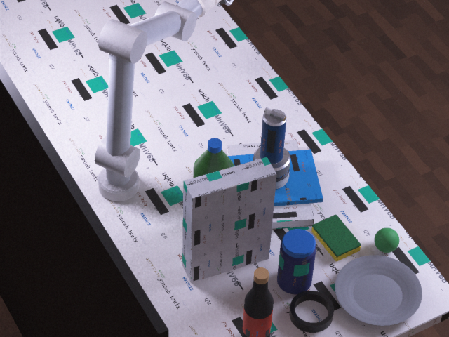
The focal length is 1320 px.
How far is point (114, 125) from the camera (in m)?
2.912
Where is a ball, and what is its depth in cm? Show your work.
Location: (386, 240)
Opposite edges: (386, 227), (386, 252)
Size in the image = 252 - 227 = 25 px
Physical size ≈ 5.5 cm
Distance from the camera = focal length · physical size / size in the image = 1320 · 5.5 / 25 = 290.4 cm
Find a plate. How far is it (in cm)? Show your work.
Location: (378, 290)
Opposite edges: (336, 279), (421, 301)
Size in the image = √((421 - 336)² + (301 - 279)²) = 88 px
Physical size ≈ 19.1 cm
Distance from the camera = focal length · physical size / size in the image = 1320 · 19.1 / 88 = 286.5 cm
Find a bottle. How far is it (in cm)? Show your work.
Location: (258, 307)
Opposite edges: (244, 301), (273, 303)
Size in the image = √((273 - 244)² + (303 - 301)²) = 29 px
Physical size ≈ 5.9 cm
Distance from the camera = focal length · physical size / size in the image = 1320 · 5.9 / 29 = 268.6 cm
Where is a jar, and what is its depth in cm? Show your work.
Location: (296, 261)
Opposite edges: (278, 259), (313, 263)
Size in the image = √((313 - 278)² + (263 - 259)²) = 35 px
Physical size ≈ 7.5 cm
Distance from the camera = focal length · physical size / size in the image = 1320 · 7.5 / 35 = 282.9 cm
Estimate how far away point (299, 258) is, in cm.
279.6
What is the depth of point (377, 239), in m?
2.954
